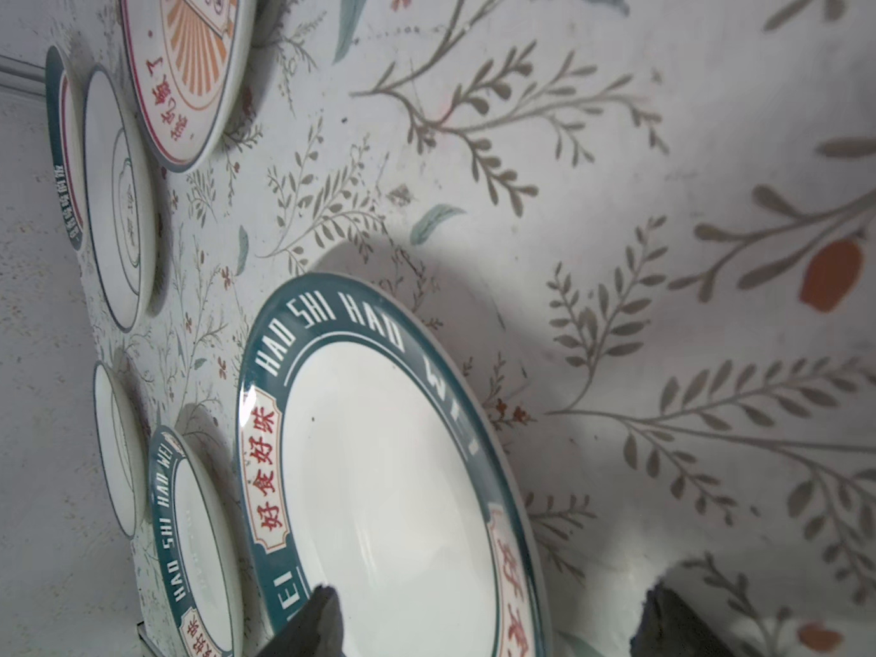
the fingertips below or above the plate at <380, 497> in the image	below
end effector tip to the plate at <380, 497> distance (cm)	8.2
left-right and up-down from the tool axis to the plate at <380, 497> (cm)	left 4.3, down 2.6
